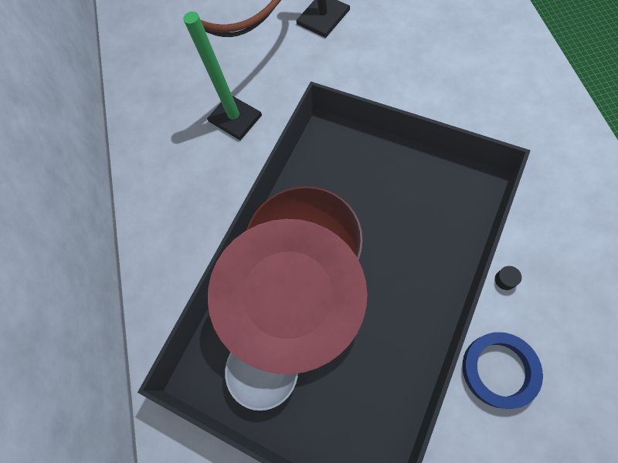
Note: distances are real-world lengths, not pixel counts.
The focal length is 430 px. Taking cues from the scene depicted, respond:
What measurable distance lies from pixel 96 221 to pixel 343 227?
0.47 metres

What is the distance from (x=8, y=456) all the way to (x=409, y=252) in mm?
607

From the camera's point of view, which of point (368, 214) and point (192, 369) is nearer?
point (192, 369)

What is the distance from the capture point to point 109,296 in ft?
2.61

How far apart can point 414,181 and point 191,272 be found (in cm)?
43.5

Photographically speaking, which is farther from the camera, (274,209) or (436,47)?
(436,47)

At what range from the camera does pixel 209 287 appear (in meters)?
0.62

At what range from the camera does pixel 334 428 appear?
653 millimetres

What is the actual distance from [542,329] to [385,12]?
0.71 meters

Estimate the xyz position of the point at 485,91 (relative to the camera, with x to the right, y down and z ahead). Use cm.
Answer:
(34.5, -27.4, 84.2)

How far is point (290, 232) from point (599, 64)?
1.99m

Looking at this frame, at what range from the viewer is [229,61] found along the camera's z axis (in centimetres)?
93.6

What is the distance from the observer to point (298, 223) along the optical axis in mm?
620

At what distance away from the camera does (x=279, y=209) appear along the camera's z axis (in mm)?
748

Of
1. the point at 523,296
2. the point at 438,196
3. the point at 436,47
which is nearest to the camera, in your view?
the point at 523,296

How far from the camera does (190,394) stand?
69.3 centimetres

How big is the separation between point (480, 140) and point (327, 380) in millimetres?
471

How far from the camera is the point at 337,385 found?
0.68 metres

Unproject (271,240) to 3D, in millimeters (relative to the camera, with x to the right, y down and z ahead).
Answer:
(-54, 13, 626)

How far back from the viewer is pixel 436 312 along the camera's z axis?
69.9 cm

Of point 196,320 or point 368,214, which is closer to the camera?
point 196,320

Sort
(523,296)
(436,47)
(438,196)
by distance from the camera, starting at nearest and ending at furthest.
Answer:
(523,296)
(438,196)
(436,47)

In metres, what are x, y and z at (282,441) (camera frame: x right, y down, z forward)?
(-0.040, 0.320, 0.654)
